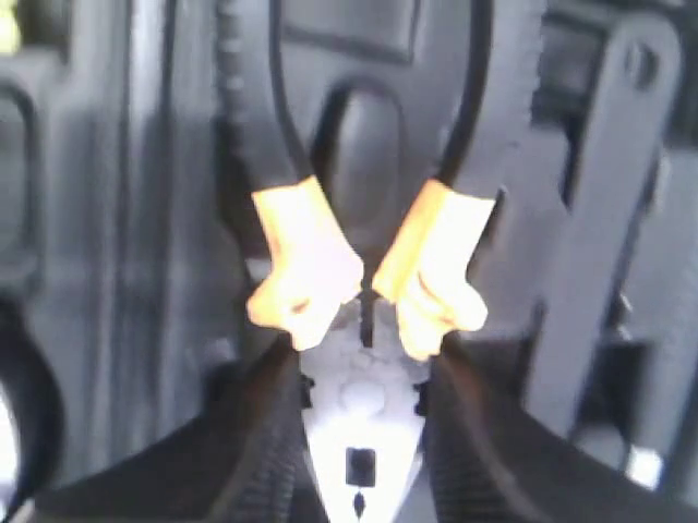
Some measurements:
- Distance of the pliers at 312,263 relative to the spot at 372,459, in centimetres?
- around 4.6 centimetres
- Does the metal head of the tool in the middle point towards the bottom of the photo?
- Yes, its metal head points towards the bottom of the photo.
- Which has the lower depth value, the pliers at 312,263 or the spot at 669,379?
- the pliers at 312,263
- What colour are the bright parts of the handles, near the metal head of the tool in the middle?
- Light orange
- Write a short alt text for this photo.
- A blurry close-up of a pair of pliers lying in a dark moulded tool case.
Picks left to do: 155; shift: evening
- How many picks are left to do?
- 155 picks
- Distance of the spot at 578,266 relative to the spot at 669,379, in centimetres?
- around 5.7 centimetres
